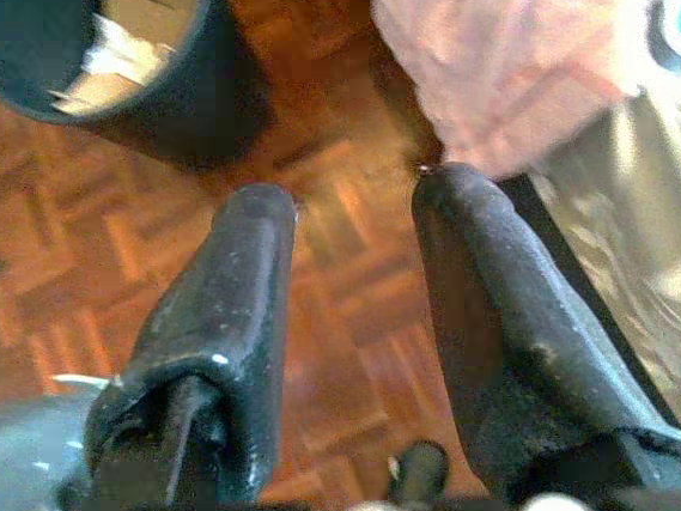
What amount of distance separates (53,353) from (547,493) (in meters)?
0.923

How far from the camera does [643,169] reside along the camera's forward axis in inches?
13.34

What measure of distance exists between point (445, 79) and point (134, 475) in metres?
0.435

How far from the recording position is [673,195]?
0.330 metres

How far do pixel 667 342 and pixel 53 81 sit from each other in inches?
30.31

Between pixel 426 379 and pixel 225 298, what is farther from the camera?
pixel 426 379

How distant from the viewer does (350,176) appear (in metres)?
0.763

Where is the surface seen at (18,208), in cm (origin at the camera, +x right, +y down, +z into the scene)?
(-58.3, -8.5, 86.6)

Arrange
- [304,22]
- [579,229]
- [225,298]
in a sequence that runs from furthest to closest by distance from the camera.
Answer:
[304,22]
[579,229]
[225,298]

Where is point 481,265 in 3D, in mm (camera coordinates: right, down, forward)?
(19, 1, 65)

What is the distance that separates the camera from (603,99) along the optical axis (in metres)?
0.321

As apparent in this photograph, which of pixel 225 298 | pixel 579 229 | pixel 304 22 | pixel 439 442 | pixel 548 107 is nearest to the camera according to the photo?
pixel 225 298

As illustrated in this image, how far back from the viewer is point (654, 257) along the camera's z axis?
1.229ft

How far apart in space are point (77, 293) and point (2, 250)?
17.3cm

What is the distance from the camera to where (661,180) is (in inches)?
13.05

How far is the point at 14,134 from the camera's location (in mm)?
887

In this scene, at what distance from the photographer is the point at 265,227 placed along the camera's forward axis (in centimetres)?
7.3

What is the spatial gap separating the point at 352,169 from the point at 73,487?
1.861 feet

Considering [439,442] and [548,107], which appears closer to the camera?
[548,107]

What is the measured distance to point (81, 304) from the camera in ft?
2.692

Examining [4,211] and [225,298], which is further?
[4,211]

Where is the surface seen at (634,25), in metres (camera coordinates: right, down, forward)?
(0.188, -0.147, 0.298)

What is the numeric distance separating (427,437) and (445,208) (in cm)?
67.2
